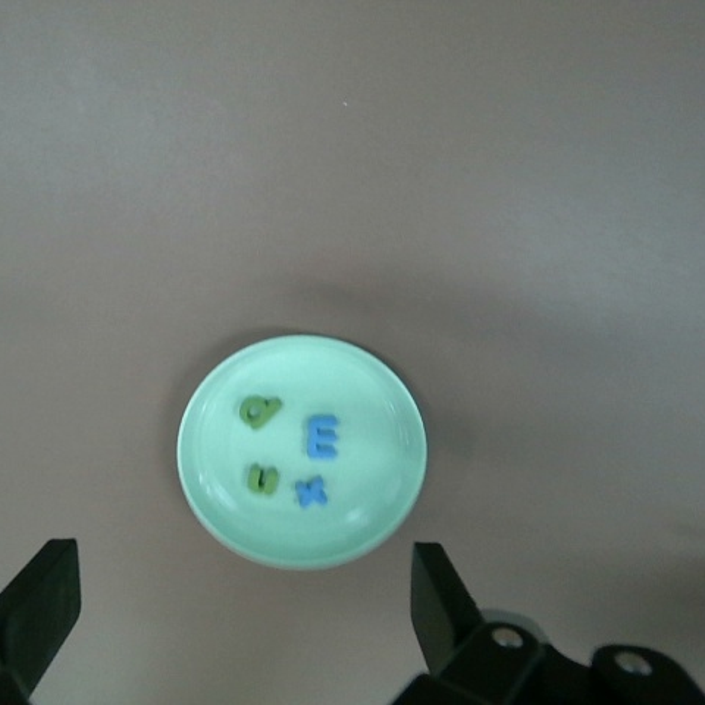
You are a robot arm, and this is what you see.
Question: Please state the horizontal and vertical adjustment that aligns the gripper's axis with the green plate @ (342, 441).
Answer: You'd move 2.4 inches to the right and 1.4 inches down.

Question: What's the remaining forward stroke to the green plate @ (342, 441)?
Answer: 12.4 inches more.

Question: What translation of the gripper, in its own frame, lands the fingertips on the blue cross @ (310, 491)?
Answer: The TCP reaches the blue cross @ (310, 491) after a tool-frame translation of 1.4 inches to the right, 3.1 inches down and 12.3 inches forward.

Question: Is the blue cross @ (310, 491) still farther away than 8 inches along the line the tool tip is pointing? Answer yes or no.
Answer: Yes.

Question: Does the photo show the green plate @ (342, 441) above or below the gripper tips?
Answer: In the photo, the green plate @ (342, 441) is above the gripper tips.

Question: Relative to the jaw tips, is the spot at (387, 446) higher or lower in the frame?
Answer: The spot at (387, 446) is higher in the frame.

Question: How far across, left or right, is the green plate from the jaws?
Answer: It comes to 2.4 inches to the right.

